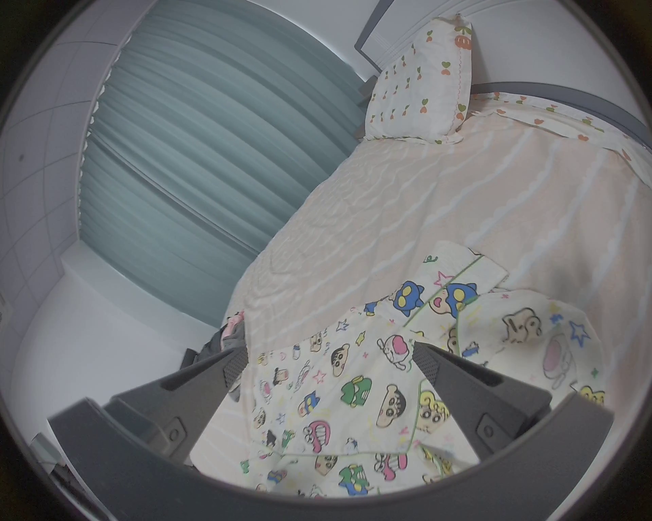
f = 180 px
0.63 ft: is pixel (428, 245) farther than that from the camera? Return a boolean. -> True
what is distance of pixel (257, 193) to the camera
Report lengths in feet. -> 4.4
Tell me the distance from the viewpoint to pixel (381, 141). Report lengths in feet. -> 2.2
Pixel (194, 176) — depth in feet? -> 3.8
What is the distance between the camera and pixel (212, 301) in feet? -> 6.4
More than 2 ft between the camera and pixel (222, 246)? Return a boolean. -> True
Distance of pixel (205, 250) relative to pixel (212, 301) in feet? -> 2.5
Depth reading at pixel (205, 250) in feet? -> 5.2
